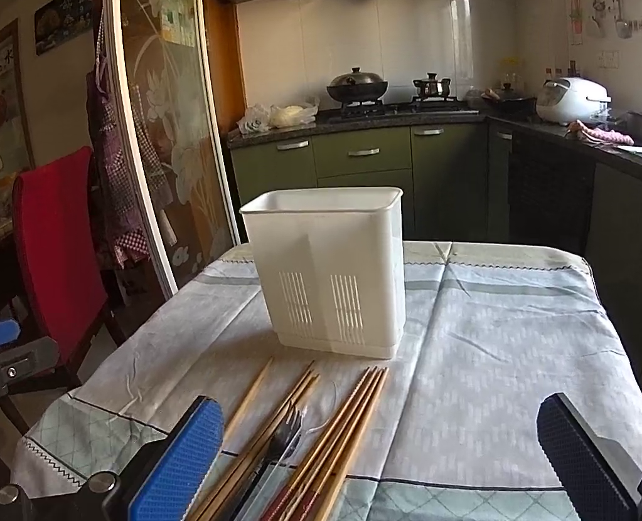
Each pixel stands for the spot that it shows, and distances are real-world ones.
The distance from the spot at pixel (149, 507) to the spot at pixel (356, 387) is 28.6 cm.
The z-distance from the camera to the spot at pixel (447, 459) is 25.0 cm.
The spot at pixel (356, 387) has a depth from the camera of 33.7 cm.
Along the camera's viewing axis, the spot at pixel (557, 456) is 8.2 cm out.
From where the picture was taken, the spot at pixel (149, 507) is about 6.8 cm away.
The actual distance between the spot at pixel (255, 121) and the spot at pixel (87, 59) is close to 146.5 cm.
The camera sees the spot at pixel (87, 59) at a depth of 205.4 cm.
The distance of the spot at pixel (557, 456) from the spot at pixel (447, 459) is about 19.5 cm.
